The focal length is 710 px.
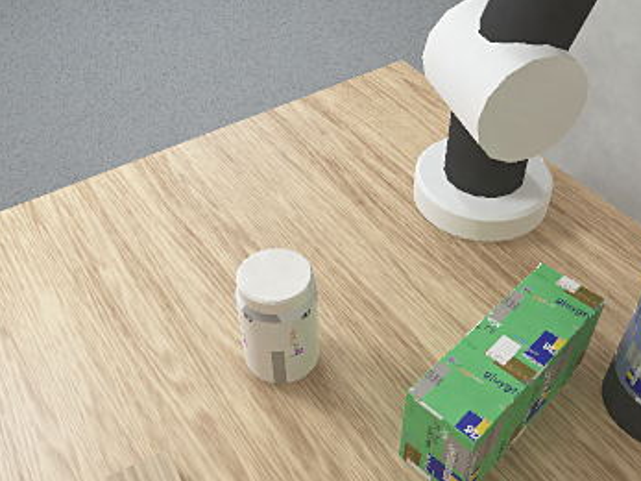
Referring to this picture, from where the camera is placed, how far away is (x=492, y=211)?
68.4 centimetres

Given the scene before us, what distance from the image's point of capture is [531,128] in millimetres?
623

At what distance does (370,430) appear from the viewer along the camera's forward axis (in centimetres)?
55.7

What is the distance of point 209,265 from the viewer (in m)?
0.688

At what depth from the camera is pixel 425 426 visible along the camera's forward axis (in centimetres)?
48.6

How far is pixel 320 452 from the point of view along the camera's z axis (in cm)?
54.5

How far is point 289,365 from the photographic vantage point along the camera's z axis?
567mm

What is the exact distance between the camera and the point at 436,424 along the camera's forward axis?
0.474 metres

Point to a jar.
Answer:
(278, 315)
